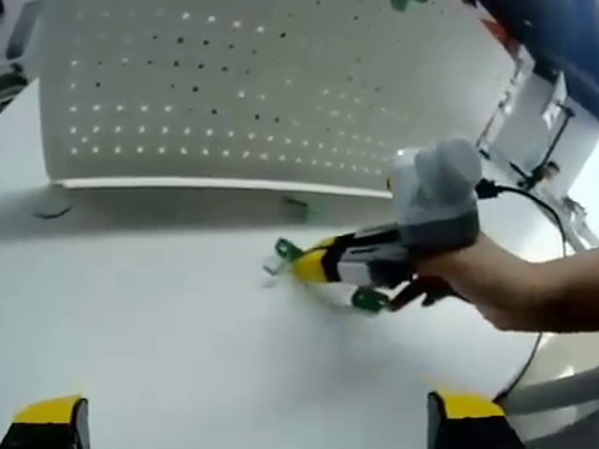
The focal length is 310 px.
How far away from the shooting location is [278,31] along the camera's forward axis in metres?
0.280

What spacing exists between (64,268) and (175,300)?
11.1 cm

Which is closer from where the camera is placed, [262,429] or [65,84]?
[262,429]

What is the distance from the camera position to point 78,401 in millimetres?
74

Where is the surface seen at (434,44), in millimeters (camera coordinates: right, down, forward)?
(202, -260, 357)

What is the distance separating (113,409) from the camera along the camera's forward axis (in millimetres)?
152

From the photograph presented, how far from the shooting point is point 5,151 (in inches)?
11.40

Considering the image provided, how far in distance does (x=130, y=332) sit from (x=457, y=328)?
0.378 m

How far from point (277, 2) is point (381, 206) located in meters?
0.361

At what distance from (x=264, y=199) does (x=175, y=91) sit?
180 mm

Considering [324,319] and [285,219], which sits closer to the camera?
[324,319]

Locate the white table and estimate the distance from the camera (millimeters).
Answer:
(149, 364), 190 millimeters

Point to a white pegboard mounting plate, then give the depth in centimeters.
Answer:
(223,60), 28.0 centimeters

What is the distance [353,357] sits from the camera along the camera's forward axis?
265 millimetres

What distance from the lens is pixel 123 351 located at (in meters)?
0.188

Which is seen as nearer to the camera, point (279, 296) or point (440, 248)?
point (440, 248)

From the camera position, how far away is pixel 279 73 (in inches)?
12.46

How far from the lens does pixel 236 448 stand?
0.167 metres

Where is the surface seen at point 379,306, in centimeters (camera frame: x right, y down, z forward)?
(8.8, 8.5, 31.6)
